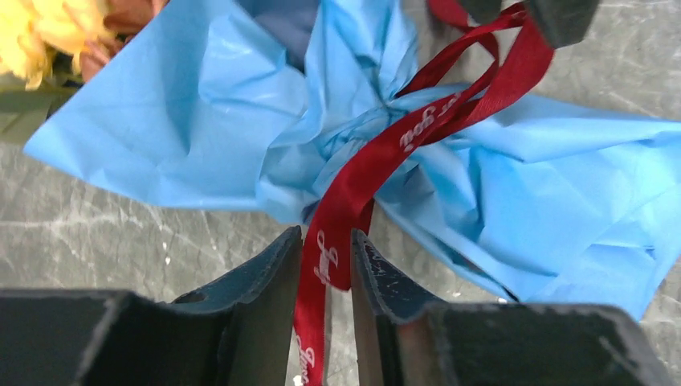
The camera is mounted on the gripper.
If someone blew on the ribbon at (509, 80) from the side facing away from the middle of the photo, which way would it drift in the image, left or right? left
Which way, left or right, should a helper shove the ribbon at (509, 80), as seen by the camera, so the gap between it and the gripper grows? right
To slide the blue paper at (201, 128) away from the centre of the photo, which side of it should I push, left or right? right
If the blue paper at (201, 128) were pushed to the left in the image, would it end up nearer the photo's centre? no
